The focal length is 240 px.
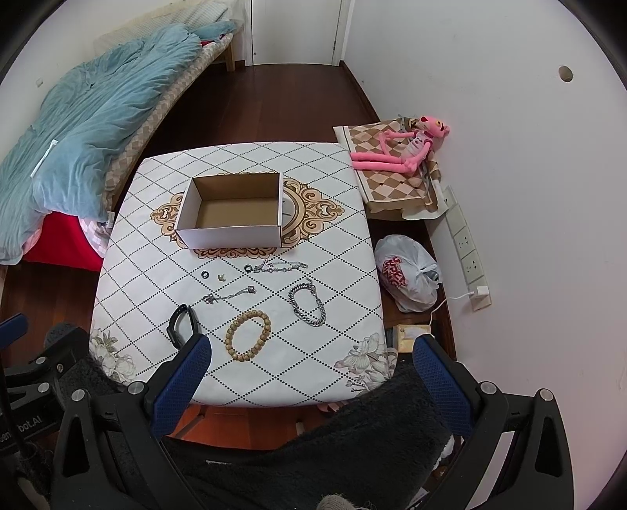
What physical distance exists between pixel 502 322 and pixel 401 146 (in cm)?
79.5

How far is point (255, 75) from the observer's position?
5.308ft

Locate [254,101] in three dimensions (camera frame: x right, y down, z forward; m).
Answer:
(-0.406, -1.178, 1.398)

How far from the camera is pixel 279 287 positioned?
0.403 meters

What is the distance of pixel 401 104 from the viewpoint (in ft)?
3.137

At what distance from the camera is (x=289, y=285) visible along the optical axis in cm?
40.6

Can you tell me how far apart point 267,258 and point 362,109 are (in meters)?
1.577

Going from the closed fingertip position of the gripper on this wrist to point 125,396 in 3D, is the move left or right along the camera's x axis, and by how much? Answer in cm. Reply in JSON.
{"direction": "left", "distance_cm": 6.4}

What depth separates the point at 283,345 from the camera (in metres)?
0.365

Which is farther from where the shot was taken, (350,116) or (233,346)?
(350,116)

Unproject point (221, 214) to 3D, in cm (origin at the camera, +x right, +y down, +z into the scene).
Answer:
(-17.9, -10.3, 44.9)

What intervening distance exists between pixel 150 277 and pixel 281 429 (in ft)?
2.025

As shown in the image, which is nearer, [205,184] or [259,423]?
[205,184]

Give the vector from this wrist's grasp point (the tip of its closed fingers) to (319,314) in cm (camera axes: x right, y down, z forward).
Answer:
(1.1, 4.0, 26.0)

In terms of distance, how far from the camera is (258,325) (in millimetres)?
373

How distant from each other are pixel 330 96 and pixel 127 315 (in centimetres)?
184.6

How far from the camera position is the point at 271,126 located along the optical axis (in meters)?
1.267

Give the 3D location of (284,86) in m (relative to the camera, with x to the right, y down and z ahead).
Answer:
(-0.219, -1.433, 1.525)

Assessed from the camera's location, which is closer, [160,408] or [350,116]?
[160,408]

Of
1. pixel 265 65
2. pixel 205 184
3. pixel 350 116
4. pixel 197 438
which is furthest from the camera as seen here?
pixel 265 65

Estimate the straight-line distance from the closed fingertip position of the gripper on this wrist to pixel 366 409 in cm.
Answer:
25.7

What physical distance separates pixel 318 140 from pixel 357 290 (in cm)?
112.0

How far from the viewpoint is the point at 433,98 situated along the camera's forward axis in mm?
697

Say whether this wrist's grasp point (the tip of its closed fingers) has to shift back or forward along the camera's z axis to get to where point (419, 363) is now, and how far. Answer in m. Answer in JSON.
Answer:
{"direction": "back", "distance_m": 0.031}

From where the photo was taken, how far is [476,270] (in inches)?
25.12

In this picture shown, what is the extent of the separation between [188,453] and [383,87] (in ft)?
5.749

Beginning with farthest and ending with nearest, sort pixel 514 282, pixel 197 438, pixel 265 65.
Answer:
1. pixel 265 65
2. pixel 197 438
3. pixel 514 282
